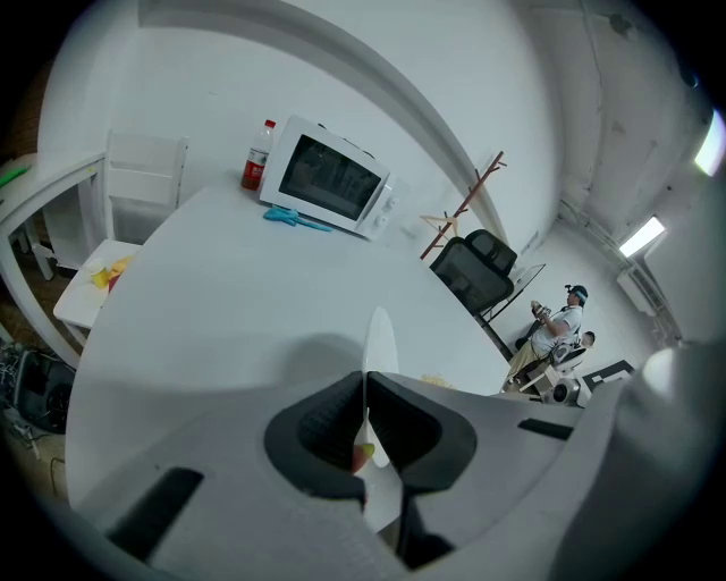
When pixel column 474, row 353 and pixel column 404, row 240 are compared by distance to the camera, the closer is pixel column 474, row 353.
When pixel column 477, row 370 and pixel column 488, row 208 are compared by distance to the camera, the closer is pixel column 477, row 370.
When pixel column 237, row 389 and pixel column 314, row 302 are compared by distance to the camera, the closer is pixel column 237, row 389.
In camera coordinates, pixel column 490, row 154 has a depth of 0.889 m.
